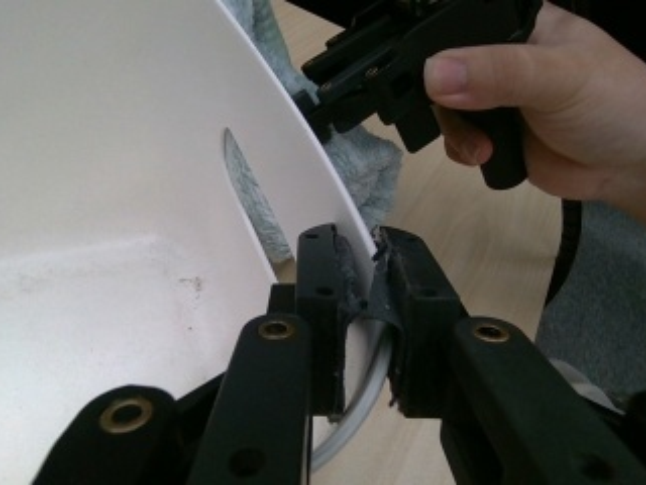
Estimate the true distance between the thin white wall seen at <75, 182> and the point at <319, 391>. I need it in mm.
approx 213 mm
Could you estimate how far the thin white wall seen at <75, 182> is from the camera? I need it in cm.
Looks like 23.6 cm.
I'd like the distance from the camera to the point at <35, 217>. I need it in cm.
About 23.6 cm.
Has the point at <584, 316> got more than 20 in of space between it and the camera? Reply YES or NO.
YES
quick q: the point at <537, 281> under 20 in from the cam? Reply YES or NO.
YES
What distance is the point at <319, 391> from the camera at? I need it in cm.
It's 8.2 cm away.
